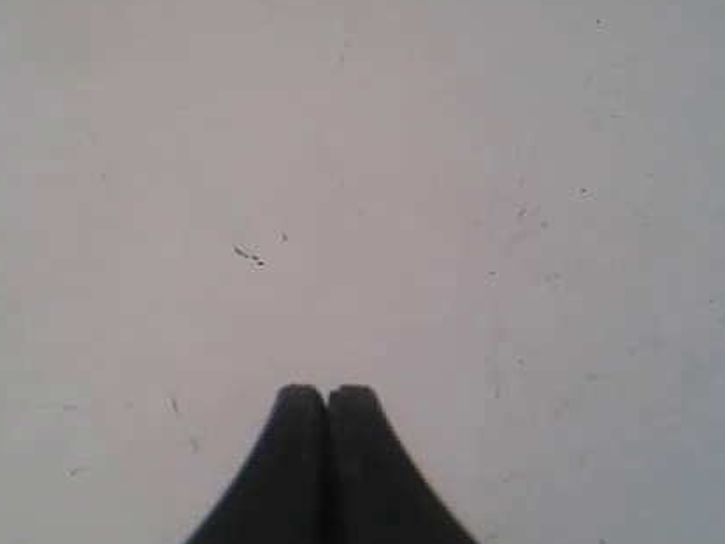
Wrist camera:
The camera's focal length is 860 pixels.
pixel (134, 316) range from camera (centimetres): 29.8
pixel (113, 230) range from camera (centimetres): 32.8
pixel (329, 430) range from camera (centimetres): 10.1
pixel (394, 395) range from camera (centimetres): 28.0
pixel (227, 293) range from camera (centimetres): 30.7
